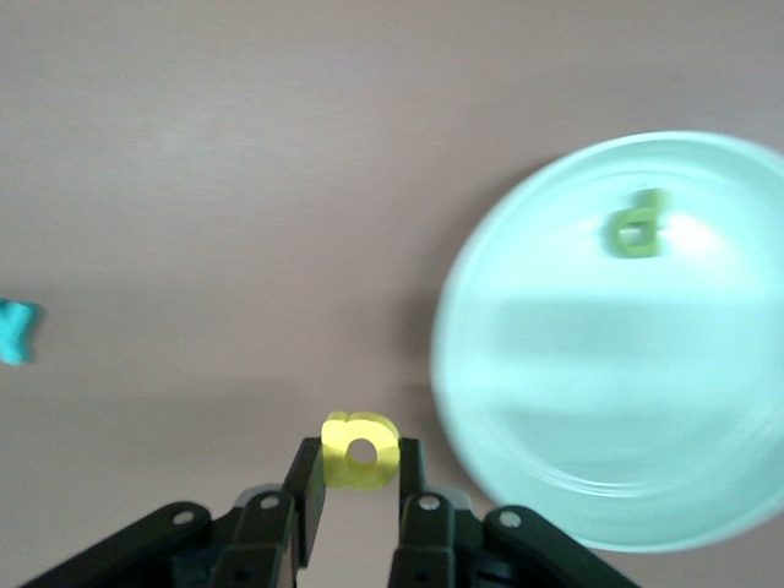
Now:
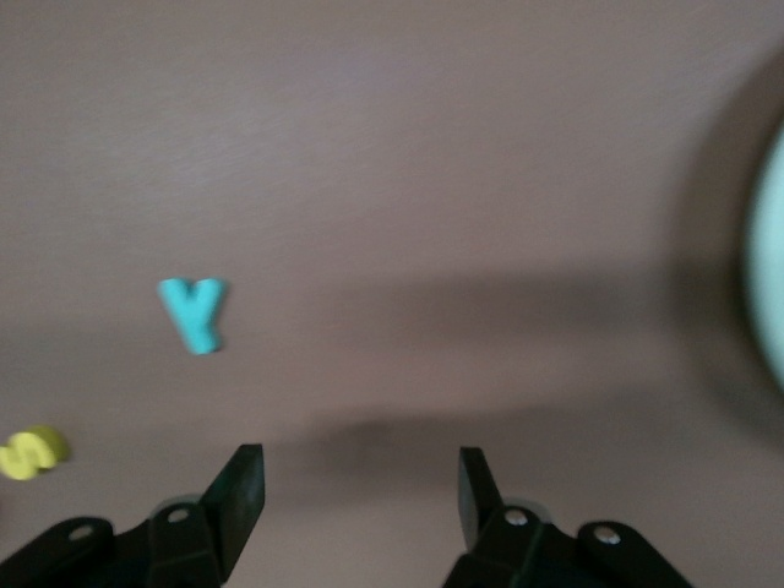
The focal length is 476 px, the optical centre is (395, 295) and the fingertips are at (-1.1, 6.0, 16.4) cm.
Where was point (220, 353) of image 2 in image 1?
[30, 364]
